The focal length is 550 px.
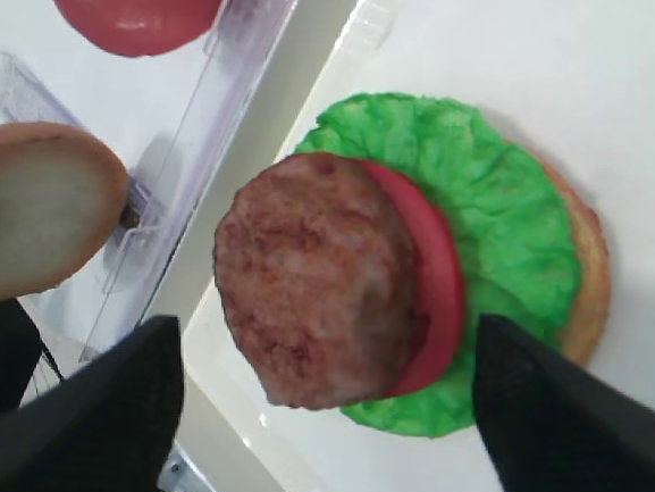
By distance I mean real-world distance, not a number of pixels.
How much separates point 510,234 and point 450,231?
0.018m

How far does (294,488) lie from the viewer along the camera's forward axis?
259 millimetres

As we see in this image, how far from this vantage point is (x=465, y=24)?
18.7cm

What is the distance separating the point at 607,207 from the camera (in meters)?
0.170

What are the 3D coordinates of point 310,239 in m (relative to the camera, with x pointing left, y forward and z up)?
(0.005, 0.157, 0.002)

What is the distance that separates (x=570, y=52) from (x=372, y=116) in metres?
0.065

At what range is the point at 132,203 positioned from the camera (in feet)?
0.954

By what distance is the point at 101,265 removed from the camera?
12.60 inches

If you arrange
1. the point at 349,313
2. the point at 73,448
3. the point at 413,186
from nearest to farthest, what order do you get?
the point at 73,448
the point at 349,313
the point at 413,186

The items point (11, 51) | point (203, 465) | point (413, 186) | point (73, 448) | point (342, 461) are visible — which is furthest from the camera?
point (11, 51)

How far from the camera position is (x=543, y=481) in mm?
90

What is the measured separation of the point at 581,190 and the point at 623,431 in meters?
0.116

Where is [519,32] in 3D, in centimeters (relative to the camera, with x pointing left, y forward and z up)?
(-6.2, 17.9, 6.9)

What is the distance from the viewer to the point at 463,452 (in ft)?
0.686

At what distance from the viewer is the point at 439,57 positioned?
0.194m

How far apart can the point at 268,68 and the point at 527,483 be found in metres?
0.165

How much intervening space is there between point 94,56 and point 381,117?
0.608ft

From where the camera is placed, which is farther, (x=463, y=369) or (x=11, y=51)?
(x=11, y=51)

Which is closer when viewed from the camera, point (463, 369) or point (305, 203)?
point (305, 203)

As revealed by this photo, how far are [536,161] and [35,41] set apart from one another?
293mm

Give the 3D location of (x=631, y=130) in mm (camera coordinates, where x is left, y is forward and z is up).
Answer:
(-90, 164, 34)

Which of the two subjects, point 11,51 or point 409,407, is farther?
point 11,51

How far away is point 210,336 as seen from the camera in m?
0.275
